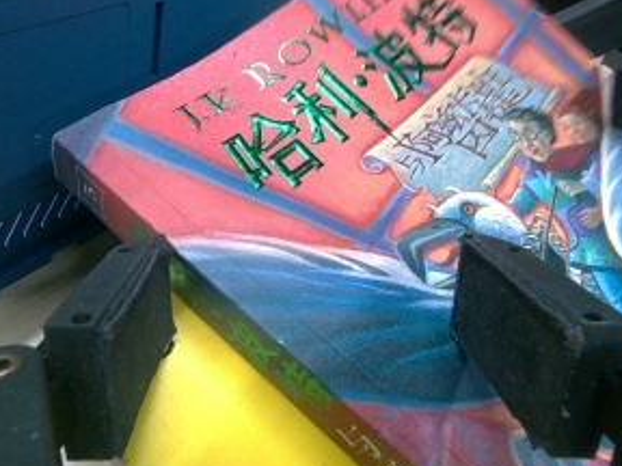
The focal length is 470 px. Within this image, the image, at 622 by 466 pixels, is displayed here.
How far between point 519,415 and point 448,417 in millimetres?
15

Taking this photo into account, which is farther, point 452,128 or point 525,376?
point 452,128

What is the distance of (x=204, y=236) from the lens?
0.092 m

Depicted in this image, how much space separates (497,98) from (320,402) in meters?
0.125

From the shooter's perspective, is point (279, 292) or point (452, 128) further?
point (452, 128)

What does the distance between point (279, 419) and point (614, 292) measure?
0.337 feet

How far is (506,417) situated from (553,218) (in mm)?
82

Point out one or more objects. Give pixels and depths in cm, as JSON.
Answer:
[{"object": "yellow book", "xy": [242, 432], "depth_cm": 10.0}]

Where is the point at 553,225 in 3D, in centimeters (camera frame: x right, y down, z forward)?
(7.3, -0.2, 14.8)

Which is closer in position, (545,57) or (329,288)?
(329,288)

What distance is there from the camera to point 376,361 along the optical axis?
0.089 metres

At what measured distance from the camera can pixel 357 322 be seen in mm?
92

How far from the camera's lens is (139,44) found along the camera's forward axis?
0.439 feet

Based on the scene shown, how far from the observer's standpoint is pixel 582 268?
0.139 m

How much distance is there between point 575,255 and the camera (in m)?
0.142

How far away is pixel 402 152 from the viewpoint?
0.473 feet

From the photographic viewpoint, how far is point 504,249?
0.088m

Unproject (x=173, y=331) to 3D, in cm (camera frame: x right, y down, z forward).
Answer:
(-2.8, 2.0, 9.3)
